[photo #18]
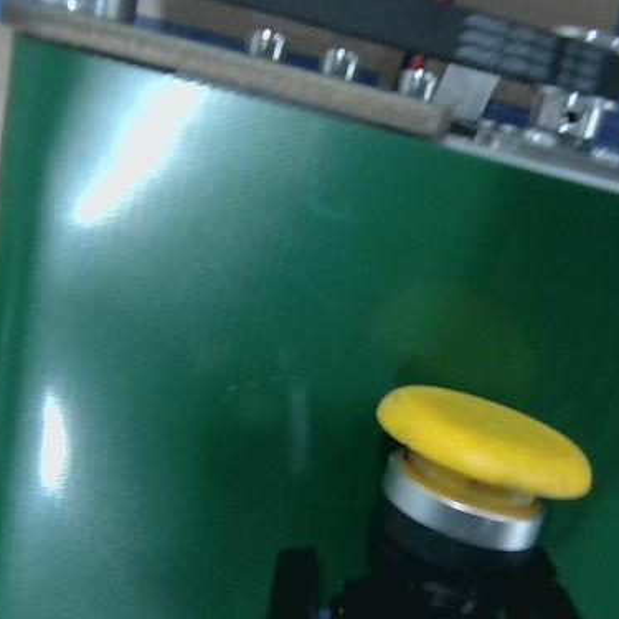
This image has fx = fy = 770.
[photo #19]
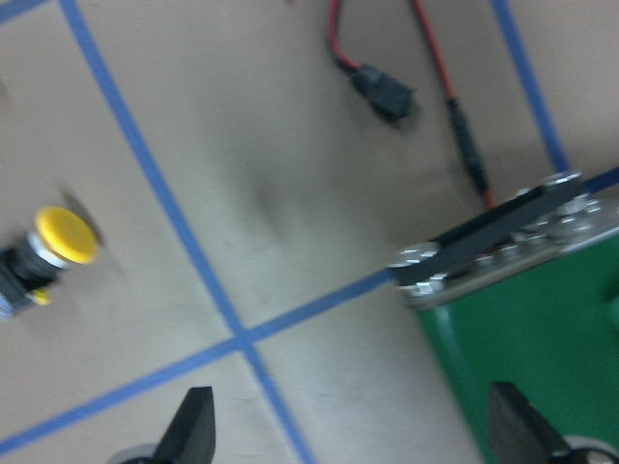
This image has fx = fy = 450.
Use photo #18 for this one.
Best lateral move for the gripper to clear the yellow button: left.
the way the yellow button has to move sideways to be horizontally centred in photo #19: right.
